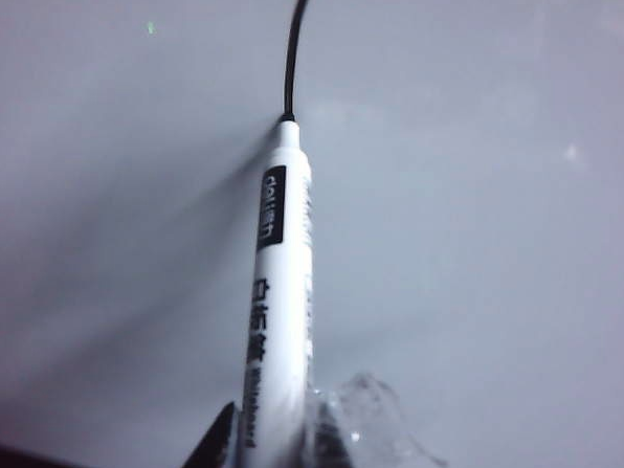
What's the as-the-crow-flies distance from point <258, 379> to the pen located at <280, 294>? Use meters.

0.020 meters.

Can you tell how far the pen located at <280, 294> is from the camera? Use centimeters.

10.9 centimeters.

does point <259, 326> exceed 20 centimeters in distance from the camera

No.

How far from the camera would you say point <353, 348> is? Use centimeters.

22.3 centimeters.

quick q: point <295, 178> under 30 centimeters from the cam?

Yes.

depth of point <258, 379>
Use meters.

0.096 meters.

